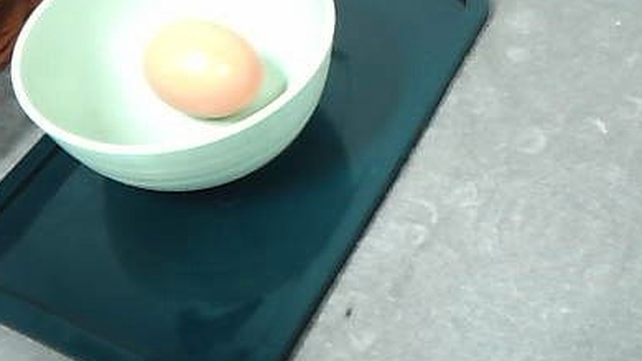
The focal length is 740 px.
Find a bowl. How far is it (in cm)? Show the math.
Pixel: (79, 83)
Edge pixels: (12, 60), (328, 60)
Span in pixels = 328 - 12 = 316 px
Actual span ≈ 12.9 cm
Distance = focal length * actual span / span in pixels = 740 * 12.9 / 316 = 30.2 cm
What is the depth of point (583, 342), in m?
0.280
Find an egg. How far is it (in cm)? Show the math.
Pixel: (204, 70)
Edge pixels: (149, 41), (256, 95)
Span in pixels = sqrt((256 - 149)^2 + (95 - 41)^2) = 120 px
Actual span ≈ 5.6 cm
Distance = focal length * actual span / span in pixels = 740 * 5.6 / 120 = 34.5 cm
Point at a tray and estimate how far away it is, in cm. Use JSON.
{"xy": [185, 294], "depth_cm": 30.5}
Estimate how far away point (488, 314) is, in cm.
29.1
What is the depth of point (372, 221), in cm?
32.1
